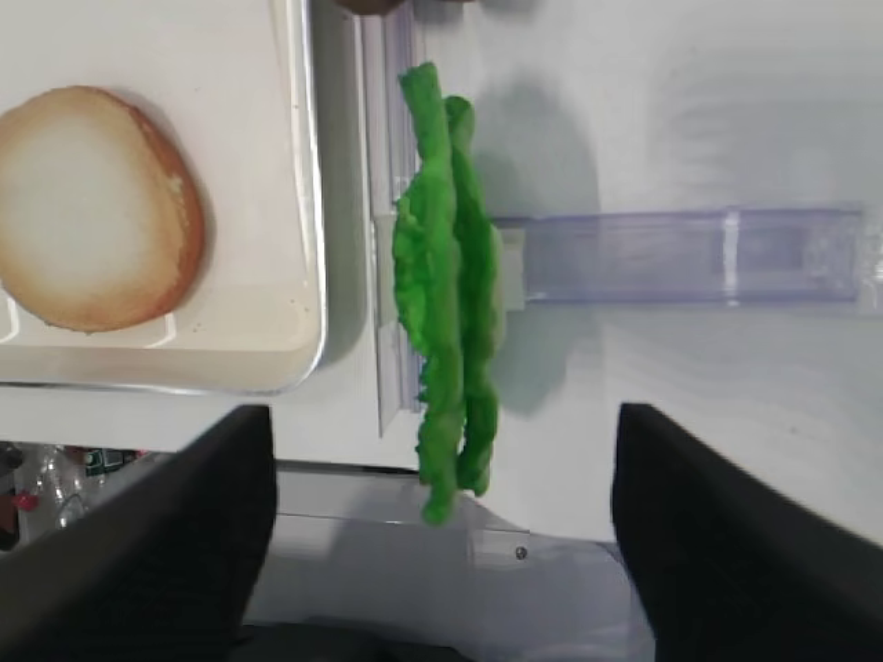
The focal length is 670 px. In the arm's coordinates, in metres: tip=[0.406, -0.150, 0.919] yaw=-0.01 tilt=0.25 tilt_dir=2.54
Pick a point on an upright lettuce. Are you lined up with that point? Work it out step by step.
Upright lettuce: at (450, 283)
Where the gripper would land: (465, 402)
Offset right in the picture ≈ -0.003 m
Offset up in the picture ≈ 0.026 m
Picture right, in the arm's axes = (cos(yaw), sin(yaw)) = (cos(-0.01), sin(-0.01)) = (1.000, -0.010)
Picture up, in the arm's axes = (-sin(yaw), cos(yaw)) = (0.010, 1.000)
Move = offset right × picture right + offset up × picture up = -0.003 × (1.000, -0.010) + 0.026 × (0.010, 1.000) = (-0.003, 0.026) m
New position = tip + move = (0.406, -0.150) + (-0.003, 0.026) = (0.403, -0.124) m
Distance to move = √((-0.003)² + 0.026²) = 0.026 m
Lined up (within 0.02 m)? 0.026 ≥ 0.02, so no
